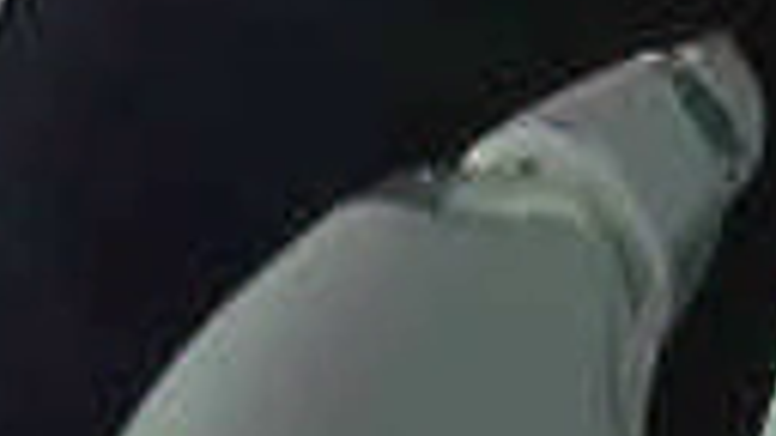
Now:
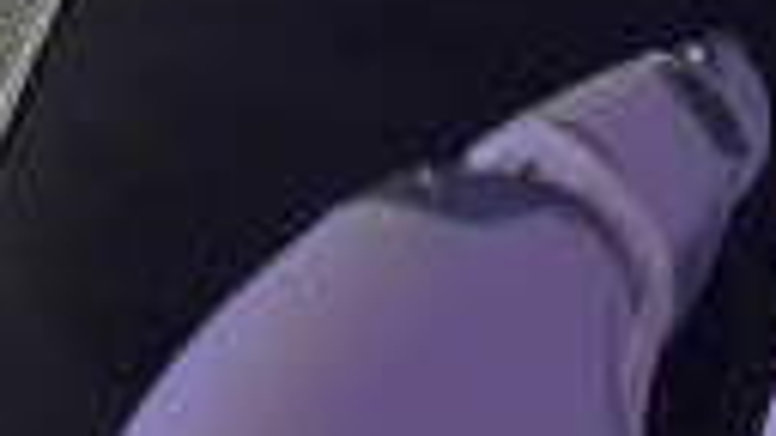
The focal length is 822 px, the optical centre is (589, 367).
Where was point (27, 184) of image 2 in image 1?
[6, 109]
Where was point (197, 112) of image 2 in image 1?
[178, 37]
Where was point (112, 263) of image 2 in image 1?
[91, 189]
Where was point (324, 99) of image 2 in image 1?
[306, 28]
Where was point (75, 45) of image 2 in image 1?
out of view
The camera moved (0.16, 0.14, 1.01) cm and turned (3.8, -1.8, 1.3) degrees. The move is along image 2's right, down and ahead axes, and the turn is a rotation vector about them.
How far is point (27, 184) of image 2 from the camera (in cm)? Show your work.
Match in image 1: (6, 109)
Lens distortion: too large to triangulate
Estimated depth ≈ 96.9 cm
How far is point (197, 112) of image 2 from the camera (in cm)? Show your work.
Match in image 1: (178, 37)
Lens distortion: too large to triangulate
Estimated depth ≈ 86.7 cm
